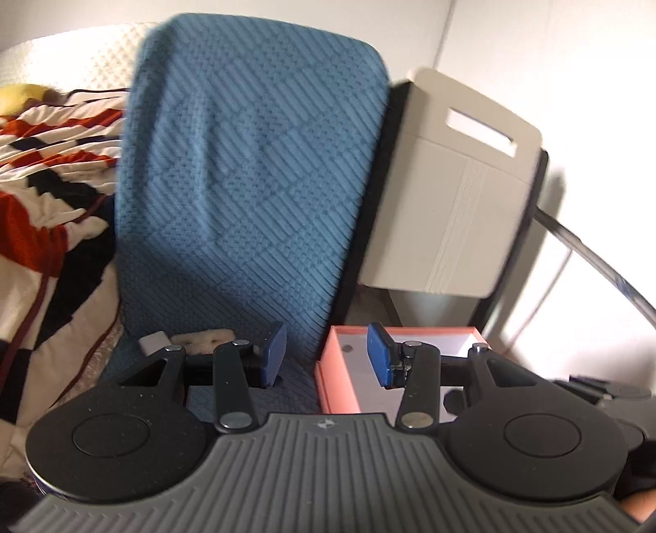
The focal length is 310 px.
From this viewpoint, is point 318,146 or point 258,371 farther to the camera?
point 318,146

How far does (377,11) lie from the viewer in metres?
1.130

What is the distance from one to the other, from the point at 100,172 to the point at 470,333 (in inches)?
33.35

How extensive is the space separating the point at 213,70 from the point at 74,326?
1.285 feet

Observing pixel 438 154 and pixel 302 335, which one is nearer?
pixel 438 154

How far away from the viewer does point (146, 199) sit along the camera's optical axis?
0.384 metres

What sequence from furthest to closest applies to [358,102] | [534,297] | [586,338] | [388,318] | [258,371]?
[388,318], [534,297], [586,338], [358,102], [258,371]

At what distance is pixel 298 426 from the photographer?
60mm

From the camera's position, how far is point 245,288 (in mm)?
473

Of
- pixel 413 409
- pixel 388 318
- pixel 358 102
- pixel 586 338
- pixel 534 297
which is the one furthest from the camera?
pixel 388 318

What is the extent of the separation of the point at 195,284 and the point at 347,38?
43.2 cm

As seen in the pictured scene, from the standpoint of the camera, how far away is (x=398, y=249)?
0.480m

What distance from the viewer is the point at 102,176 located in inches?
19.52

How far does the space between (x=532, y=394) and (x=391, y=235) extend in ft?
1.358

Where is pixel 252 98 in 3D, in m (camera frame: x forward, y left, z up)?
(0.357, 0.103, 0.212)

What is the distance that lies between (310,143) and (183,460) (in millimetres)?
399

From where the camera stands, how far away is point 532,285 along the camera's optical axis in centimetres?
61.8

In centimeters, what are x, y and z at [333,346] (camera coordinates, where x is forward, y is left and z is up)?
(46.8, -0.6, -13.7)

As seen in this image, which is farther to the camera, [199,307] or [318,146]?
[199,307]

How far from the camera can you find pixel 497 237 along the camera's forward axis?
52.5cm

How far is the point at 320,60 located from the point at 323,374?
19.02 inches

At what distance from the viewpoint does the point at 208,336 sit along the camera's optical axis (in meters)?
0.474

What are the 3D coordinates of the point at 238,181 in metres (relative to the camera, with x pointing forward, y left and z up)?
(0.400, 0.126, 0.106)
